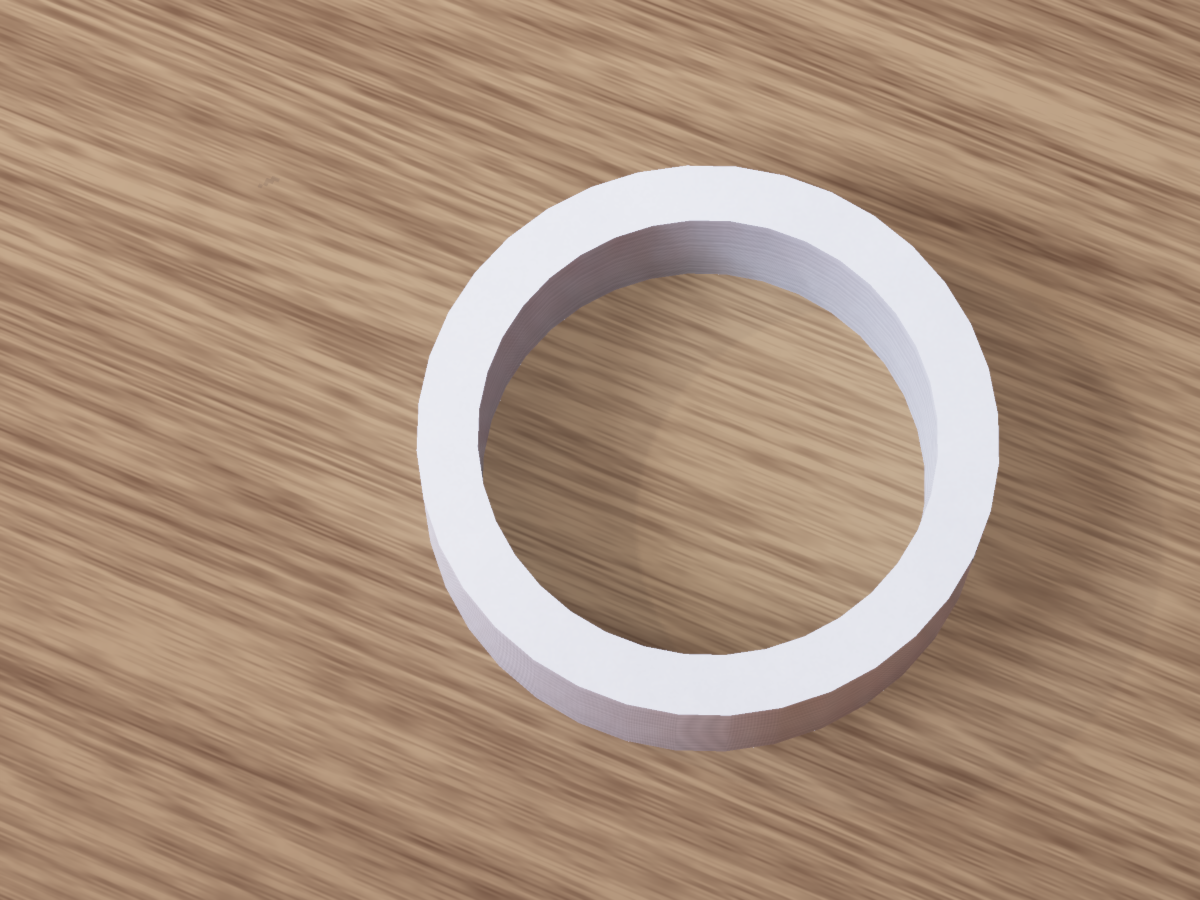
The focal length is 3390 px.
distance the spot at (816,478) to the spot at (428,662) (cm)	7.4
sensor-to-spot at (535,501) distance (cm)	58.0
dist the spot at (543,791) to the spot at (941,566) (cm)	7.6
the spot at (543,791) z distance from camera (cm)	56.4
